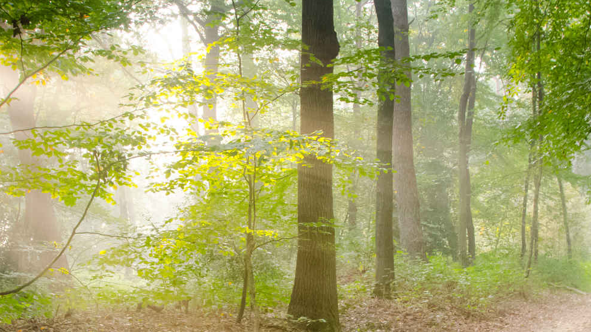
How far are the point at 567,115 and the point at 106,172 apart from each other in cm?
719

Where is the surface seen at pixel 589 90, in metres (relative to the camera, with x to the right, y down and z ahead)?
(4.52, -1.15, 8.71)

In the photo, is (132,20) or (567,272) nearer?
(132,20)

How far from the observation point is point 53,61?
5.88 meters

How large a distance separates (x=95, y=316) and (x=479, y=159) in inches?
960

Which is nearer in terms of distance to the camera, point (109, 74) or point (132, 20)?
point (132, 20)

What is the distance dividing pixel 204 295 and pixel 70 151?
13.9 m

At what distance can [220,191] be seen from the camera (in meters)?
7.97

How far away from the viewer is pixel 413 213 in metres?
15.5

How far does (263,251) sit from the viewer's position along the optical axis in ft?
32.7

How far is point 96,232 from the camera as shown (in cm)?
648

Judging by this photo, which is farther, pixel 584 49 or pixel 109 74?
pixel 109 74

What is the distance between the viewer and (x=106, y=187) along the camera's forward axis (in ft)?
23.2

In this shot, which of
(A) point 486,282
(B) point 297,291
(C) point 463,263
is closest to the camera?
(B) point 297,291

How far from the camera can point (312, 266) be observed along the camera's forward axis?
26.6 ft

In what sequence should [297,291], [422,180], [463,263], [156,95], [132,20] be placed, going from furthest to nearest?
[422,180] > [463,263] > [132,20] > [297,291] > [156,95]

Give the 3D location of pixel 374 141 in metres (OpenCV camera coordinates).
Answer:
(3.01, -0.91, 21.23)

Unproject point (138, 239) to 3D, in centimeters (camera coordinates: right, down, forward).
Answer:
(-218, 102, 742)

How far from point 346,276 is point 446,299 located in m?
4.16

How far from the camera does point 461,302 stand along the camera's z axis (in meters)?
13.1

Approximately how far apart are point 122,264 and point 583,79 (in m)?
7.54

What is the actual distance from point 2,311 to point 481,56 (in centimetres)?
1916

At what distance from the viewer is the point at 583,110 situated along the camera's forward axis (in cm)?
891
